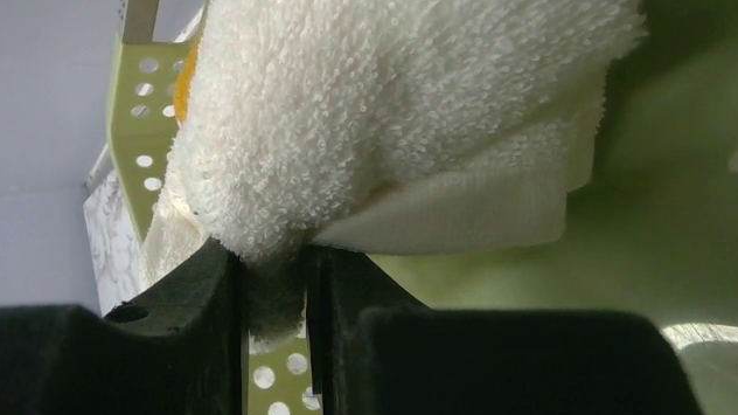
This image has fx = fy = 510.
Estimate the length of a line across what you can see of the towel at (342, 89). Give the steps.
Physical size ≈ 9.1 cm
Opposite edges: (198, 47), (589, 163)
Size in the image = √((589 - 198)² + (163 - 47)²) = 408 px
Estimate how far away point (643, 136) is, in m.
0.126
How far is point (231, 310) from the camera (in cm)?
7.5
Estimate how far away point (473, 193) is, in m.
0.102
